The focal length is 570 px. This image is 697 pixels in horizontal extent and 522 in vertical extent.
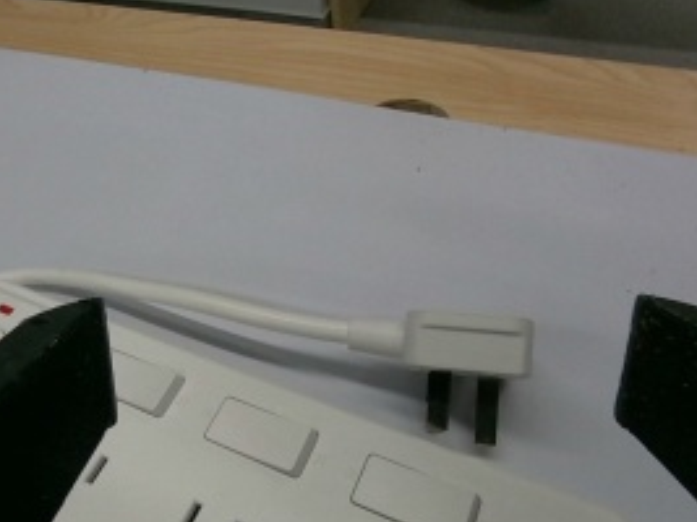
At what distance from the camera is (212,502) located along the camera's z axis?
14.1cm

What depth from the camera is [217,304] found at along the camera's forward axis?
18.8 cm

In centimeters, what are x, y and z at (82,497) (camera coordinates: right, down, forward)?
(-7.1, 6.3, 14.3)

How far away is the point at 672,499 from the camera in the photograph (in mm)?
160

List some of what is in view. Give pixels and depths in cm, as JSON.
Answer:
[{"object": "white plug", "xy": [463, 348], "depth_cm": 15.7}]

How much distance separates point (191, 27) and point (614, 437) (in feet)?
1.186

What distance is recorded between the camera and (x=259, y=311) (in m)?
0.183

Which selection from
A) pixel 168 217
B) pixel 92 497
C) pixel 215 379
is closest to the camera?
pixel 92 497

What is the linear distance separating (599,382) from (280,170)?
155 millimetres

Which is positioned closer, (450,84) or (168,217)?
(168,217)

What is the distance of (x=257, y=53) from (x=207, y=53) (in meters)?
0.034

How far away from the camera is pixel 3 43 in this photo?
401 millimetres

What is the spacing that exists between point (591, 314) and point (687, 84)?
0.182 meters

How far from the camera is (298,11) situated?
1437 millimetres

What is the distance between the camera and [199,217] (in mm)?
242

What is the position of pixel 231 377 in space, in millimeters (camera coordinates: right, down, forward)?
(-35, 34, 164)

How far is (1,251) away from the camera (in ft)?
0.776

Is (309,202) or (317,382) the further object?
(309,202)
